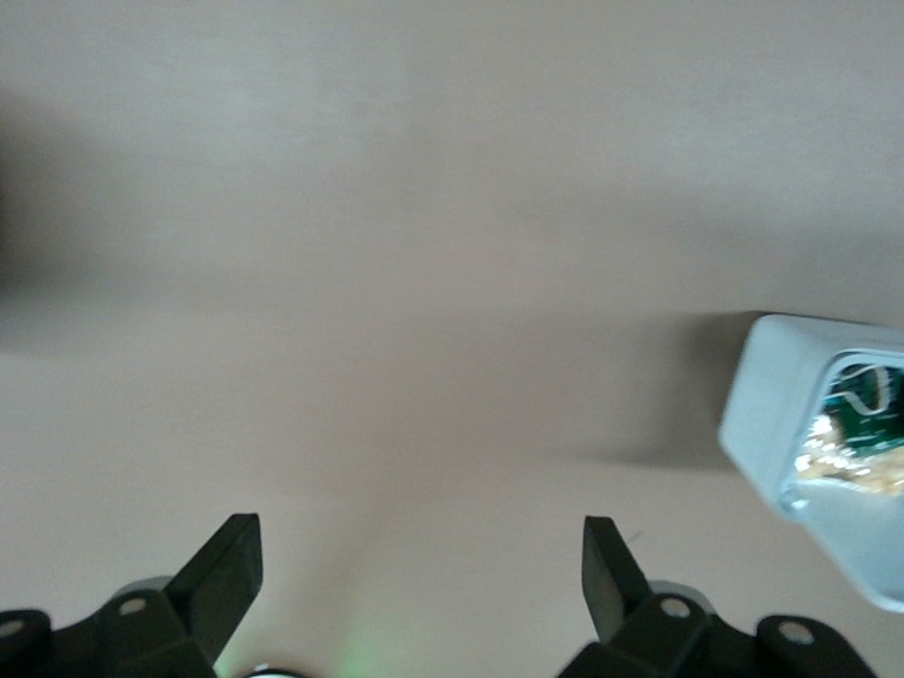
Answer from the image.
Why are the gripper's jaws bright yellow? They aren't yellow; they're black.
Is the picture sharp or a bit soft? A bit soft and blurry
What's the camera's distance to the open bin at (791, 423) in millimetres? About 420 mm.
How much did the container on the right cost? The photo doesn't show what it cost, so I can't tell.
